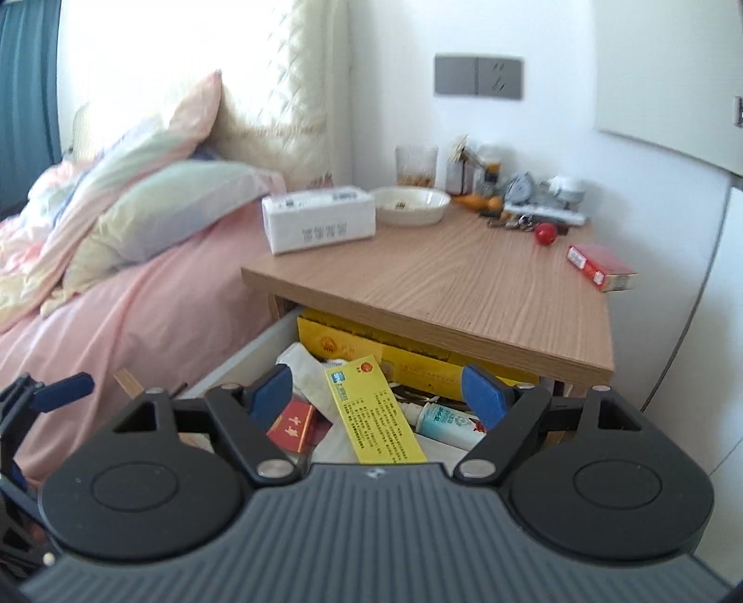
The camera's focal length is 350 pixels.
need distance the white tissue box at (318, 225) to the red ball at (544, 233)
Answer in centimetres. About 29.7 cm.
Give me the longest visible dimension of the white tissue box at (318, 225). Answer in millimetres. It measures roughly 139 mm.
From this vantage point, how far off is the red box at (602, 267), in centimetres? That's 32.5 cm.
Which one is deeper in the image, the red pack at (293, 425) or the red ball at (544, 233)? The red ball lies farther out.
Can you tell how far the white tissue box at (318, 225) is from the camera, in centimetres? 41.1 cm, roughly.
